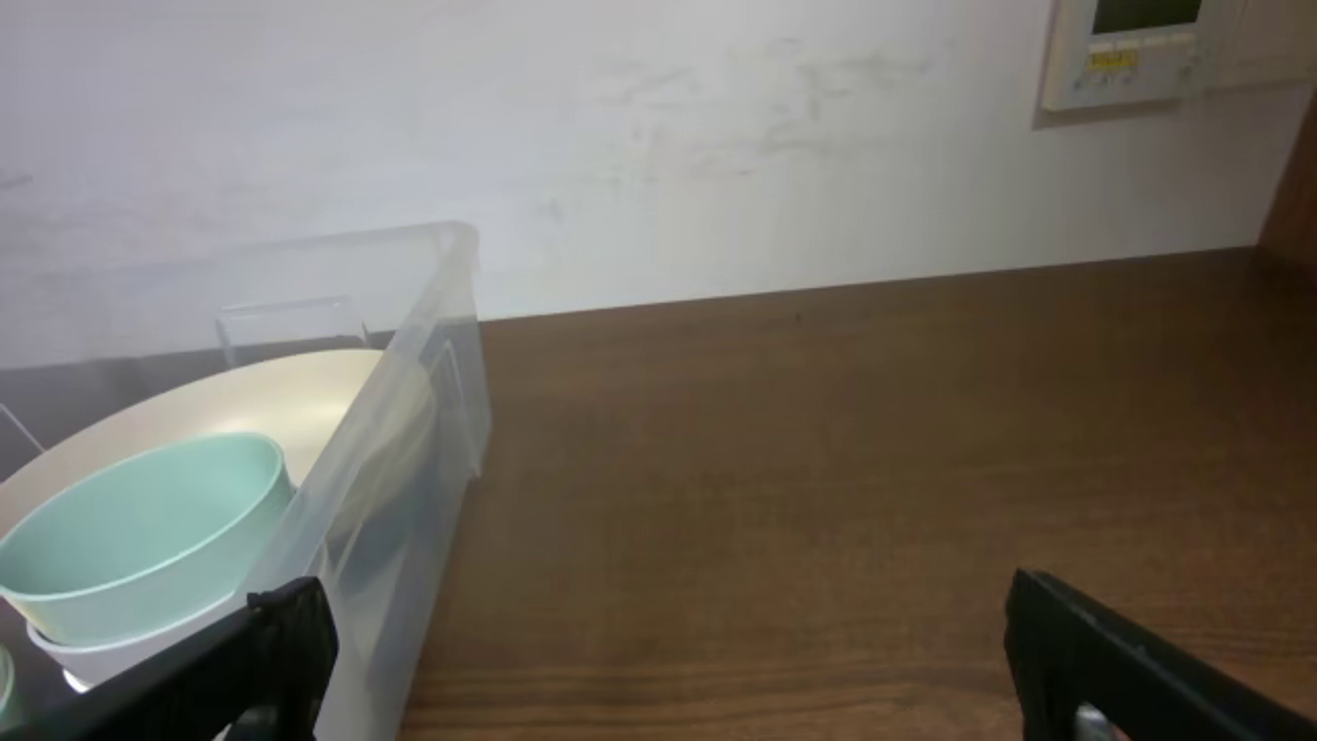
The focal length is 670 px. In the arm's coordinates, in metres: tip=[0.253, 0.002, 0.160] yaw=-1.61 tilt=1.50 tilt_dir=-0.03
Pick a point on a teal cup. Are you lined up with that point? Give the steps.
Teal cup: pixel (138, 546)
Spot straight below the gripper: below the image
Offset right in the image ≈ -0.182 m
Offset up in the image ≈ 0.099 m
Image right, in the arm's axes = (cos(yaw), sin(yaw)) = (cos(-1.61), sin(-1.61)) = (-0.039, -0.999)
Image up, in the arm's axes = (-sin(yaw), cos(yaw)) = (0.999, -0.039)
Move = offset right × image right + offset up × image up = -0.182 × (-0.039, -0.999) + 0.099 × (0.999, -0.039) = (0.106, 0.178) m
New position = tip + move = (0.253, 0.002) + (0.106, 0.178) = (0.359, 0.180) m
Distance to move = √(0.106² + 0.178²) = 0.207 m
Lined up (within 0.02 m)? 0.207 ≥ 0.02, so no
